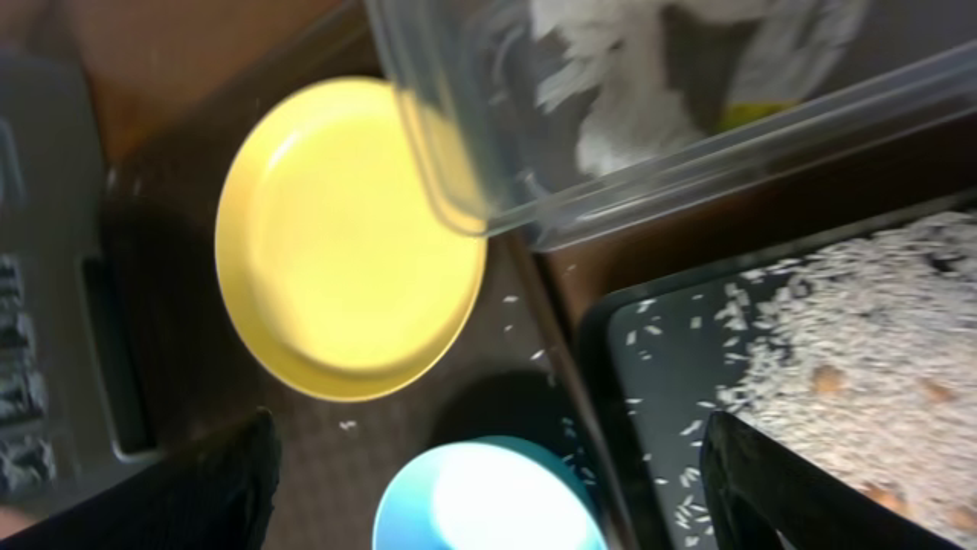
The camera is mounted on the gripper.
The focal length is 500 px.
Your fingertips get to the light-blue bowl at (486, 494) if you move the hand 0 millimeters to the right, 155 millimeters down and 127 millimeters forward.
